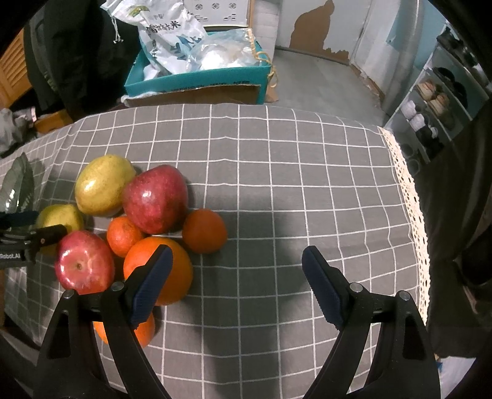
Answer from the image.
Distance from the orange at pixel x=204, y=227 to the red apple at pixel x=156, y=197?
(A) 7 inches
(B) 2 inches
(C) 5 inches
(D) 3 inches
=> (B) 2 inches
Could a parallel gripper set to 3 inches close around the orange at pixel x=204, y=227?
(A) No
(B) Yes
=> (B) Yes
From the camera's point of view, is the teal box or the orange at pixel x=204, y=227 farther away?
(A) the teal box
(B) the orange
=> (A) the teal box
